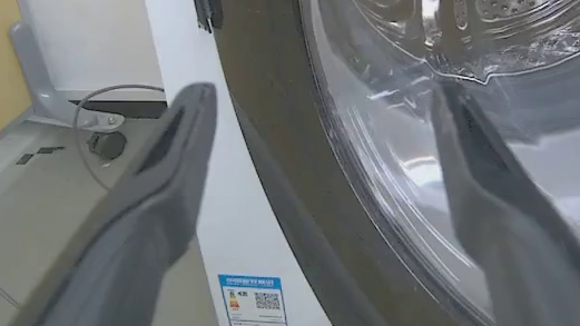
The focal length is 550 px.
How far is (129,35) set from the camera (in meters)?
1.067

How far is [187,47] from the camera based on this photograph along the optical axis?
445mm

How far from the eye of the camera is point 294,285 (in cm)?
60.0

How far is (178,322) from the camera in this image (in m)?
0.757

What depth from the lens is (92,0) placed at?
3.389ft
